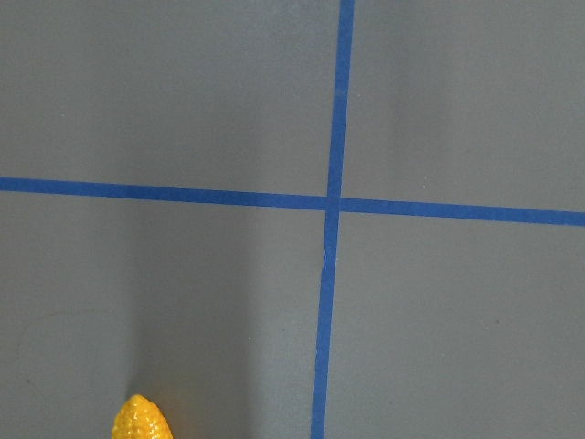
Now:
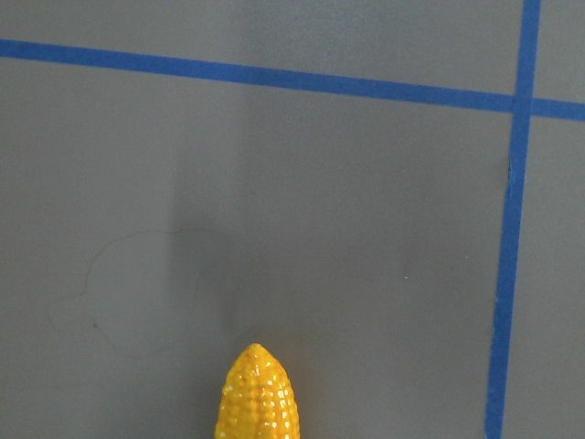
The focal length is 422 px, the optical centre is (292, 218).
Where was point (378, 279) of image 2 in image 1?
[229, 340]
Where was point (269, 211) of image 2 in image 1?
[145, 294]
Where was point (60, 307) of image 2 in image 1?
[2, 370]
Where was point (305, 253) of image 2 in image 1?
[174, 324]
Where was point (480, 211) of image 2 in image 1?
[303, 286]
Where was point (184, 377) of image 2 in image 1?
[94, 414]
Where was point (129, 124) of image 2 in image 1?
[36, 235]
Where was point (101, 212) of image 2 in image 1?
[23, 301]
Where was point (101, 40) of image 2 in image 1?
[9, 172]
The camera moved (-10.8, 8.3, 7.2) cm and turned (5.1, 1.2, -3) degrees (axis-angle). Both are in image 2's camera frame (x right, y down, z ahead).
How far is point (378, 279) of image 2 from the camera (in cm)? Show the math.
In image 1: (229, 340)
Lens distortion: small
With the camera's turn undone = (229, 340) rotated by (-5.1, -1.2, 3) degrees = (210, 379)
Parallax in x = 210 - 378 = -168 px
Pixels from centre = 210 - 292 = -82 px
Depth = (focal length * move right - pixels from centre * move ahead) / parallax = (422 * (-10.8) - (-82) * 7.2) / (-168) = (-4557.6 - (-590.4)) / (-168) = -3967.2 / (-168) = 23.6 cm
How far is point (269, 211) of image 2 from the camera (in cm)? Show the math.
In image 1: (145, 294)
Lens distortion: small
With the camera's turn undone = (145, 294) rotated by (-5.1, -1.2, 3) degrees = (127, 326)
Parallax in x = 127 - 269 = -142 px
Pixels from centre = 127 - 292 = -165 px
Depth = (focal length * move right - pixels from centre * move ahead) / parallax = (422 * (-10.8) - (-165) * 7.2) / (-142) = (-4557.6 - (-1188)) / (-142) = -3369.6 / (-142) = 23.7 cm
